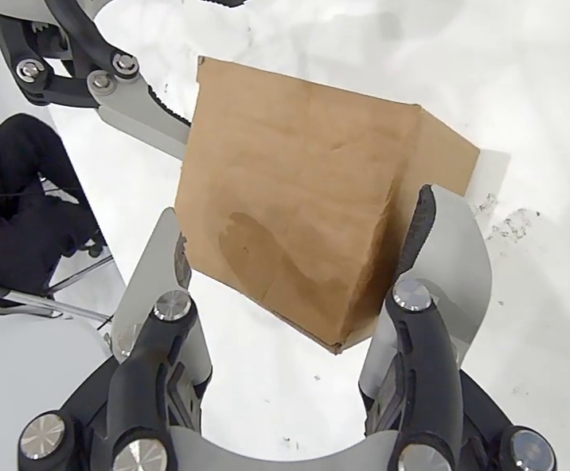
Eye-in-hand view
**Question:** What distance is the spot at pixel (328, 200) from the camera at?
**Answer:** 11.9 cm

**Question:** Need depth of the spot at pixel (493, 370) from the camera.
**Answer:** 17.7 cm

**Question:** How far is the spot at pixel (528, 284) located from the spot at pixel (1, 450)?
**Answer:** 42.1 cm

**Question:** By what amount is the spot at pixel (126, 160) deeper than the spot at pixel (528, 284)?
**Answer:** 18.3 cm

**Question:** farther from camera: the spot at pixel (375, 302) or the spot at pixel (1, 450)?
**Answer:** the spot at pixel (1, 450)

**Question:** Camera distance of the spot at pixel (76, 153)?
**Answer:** 40.0 cm

